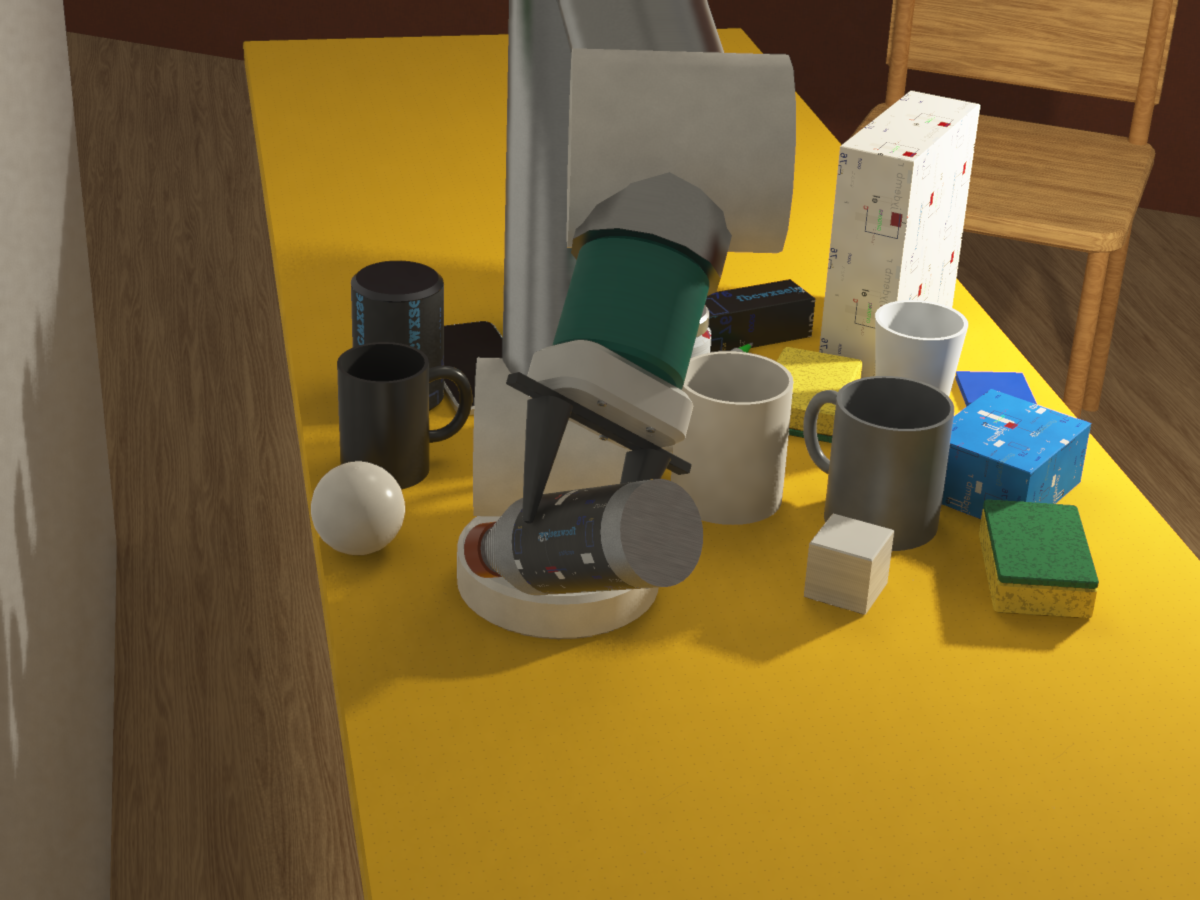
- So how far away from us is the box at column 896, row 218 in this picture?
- 160 centimeters.
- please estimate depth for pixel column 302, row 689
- 247 centimeters.
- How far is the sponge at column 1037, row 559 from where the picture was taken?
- 138 centimeters.
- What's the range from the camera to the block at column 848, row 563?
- 135 centimeters.
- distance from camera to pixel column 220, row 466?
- 294 centimeters.
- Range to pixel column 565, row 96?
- 123 centimeters.
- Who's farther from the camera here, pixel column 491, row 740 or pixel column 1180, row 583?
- Pixel column 1180, row 583.
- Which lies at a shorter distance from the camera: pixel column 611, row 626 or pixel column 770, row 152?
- Pixel column 770, row 152.
